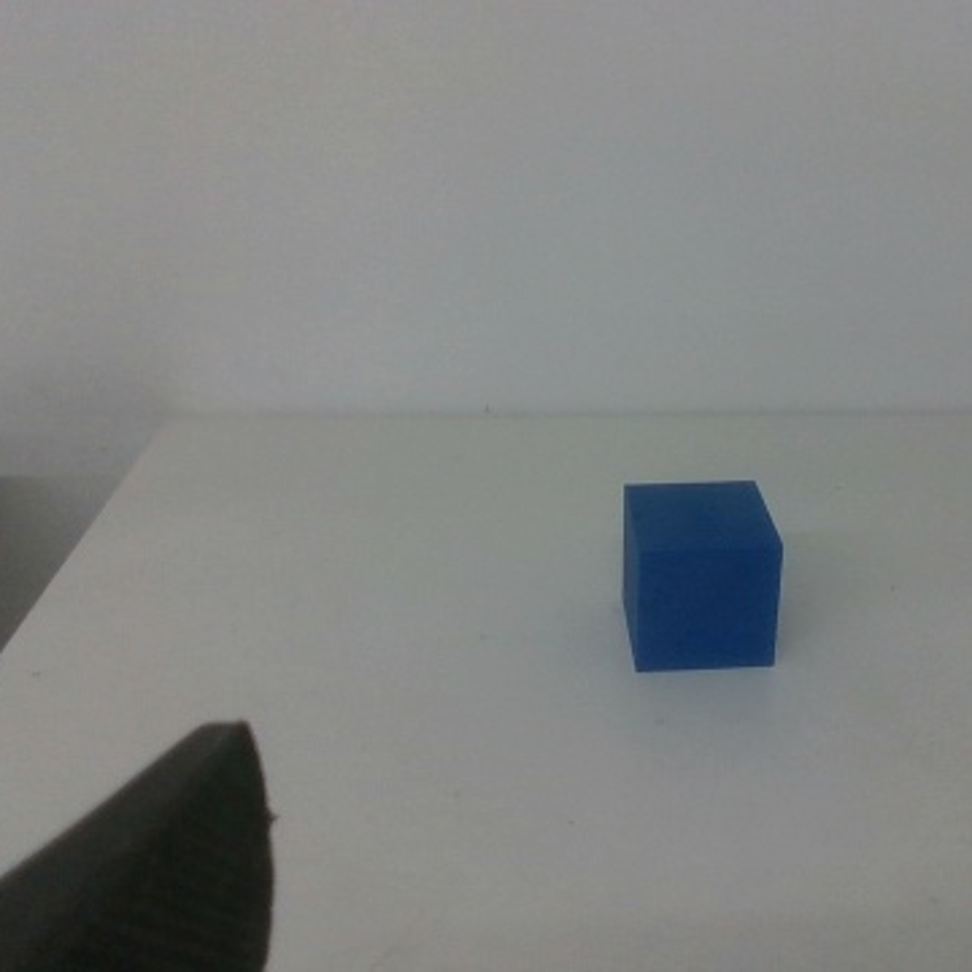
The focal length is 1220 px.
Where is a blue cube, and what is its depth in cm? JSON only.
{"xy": [697, 573], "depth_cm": 41.5}
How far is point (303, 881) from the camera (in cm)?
34.5
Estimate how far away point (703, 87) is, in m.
0.577
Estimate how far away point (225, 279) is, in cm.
61.7
